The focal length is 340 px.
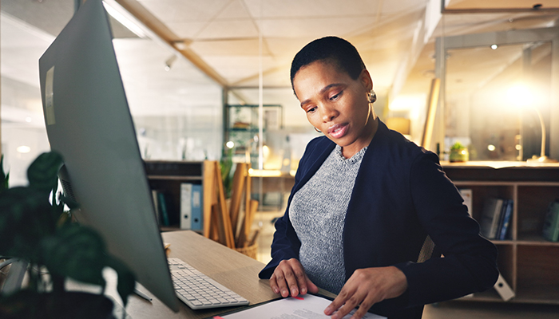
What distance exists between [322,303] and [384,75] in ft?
15.7

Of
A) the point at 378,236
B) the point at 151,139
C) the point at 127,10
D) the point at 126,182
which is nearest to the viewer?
the point at 126,182

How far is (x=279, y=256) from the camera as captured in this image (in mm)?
945

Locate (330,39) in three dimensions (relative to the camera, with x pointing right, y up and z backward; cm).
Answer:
(14, 33, -91)

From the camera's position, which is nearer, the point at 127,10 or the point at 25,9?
the point at 25,9

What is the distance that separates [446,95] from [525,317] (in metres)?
2.41

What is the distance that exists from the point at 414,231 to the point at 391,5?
128 inches

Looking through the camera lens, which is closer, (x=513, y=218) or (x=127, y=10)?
(x=513, y=218)

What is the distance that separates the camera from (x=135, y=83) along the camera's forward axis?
4430mm

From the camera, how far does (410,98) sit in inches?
230

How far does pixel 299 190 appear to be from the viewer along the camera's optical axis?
106 cm

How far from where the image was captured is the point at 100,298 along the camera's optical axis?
0.29 metres

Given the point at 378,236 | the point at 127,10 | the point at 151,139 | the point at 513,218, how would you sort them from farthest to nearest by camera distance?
1. the point at 151,139
2. the point at 127,10
3. the point at 513,218
4. the point at 378,236

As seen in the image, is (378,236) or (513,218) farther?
(513,218)

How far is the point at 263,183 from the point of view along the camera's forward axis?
342 cm

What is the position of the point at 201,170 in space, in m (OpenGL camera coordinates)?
(-0.68, -0.09, -2.92)

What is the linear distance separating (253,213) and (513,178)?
221 cm

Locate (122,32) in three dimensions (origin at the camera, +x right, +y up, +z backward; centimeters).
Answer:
(-174, 141, -371)

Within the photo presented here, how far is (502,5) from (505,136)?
155 cm

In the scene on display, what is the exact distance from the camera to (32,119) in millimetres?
2838

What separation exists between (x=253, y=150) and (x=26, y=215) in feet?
11.4

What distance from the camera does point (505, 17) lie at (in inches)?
130

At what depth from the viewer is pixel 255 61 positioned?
4.36 meters
